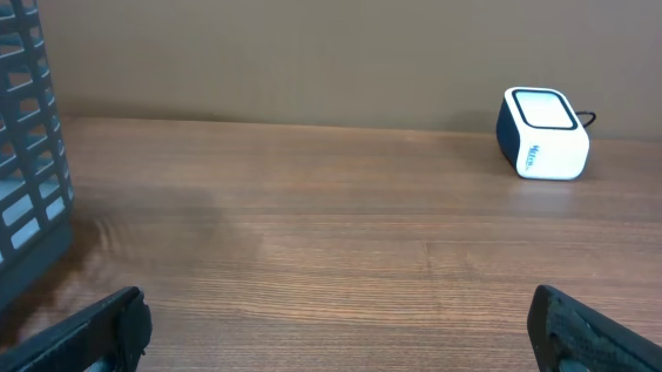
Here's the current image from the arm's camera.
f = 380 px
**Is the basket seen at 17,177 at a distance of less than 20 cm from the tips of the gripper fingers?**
No.

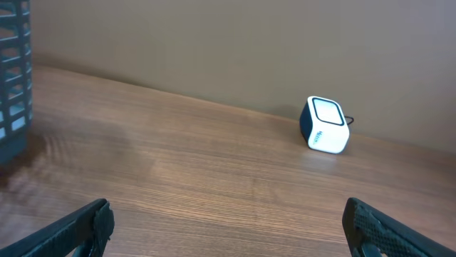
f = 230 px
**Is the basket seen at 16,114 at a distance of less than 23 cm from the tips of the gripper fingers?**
No.

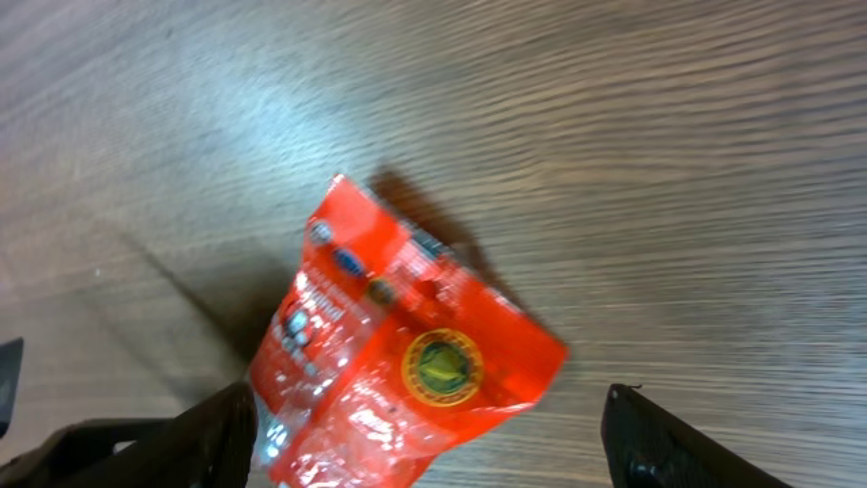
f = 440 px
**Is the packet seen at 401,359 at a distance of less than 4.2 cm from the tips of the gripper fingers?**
No.

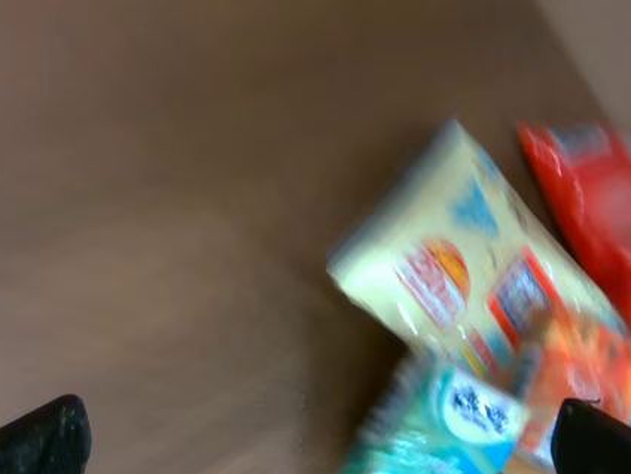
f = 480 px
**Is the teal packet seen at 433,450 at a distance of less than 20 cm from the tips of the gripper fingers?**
Yes.

